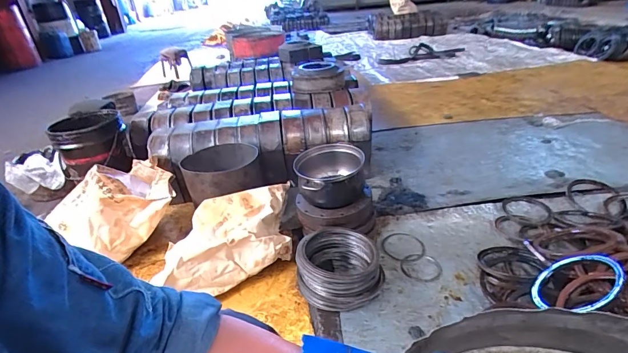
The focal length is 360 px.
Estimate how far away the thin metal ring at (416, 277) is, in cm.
109.8
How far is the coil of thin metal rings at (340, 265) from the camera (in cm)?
101.2
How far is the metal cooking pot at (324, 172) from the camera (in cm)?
123.1
